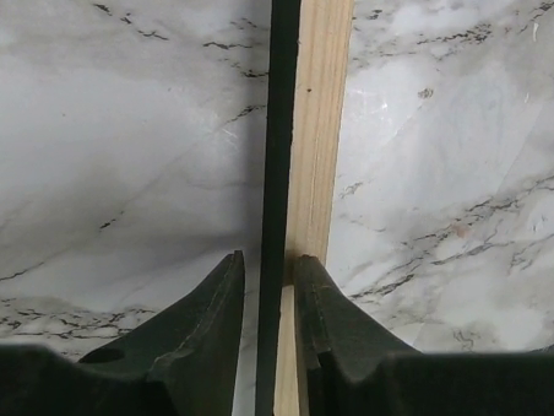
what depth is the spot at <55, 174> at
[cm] 13.2 centimeters, roughly.
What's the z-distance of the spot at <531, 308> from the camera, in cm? About 25.4 centimeters.
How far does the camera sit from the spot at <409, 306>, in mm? About 213 millimeters.
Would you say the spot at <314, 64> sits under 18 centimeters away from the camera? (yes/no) Yes
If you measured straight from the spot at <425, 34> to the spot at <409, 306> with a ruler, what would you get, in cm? Around 11.6 centimeters, point to point.
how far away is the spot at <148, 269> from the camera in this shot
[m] The depth is 0.155 meters.
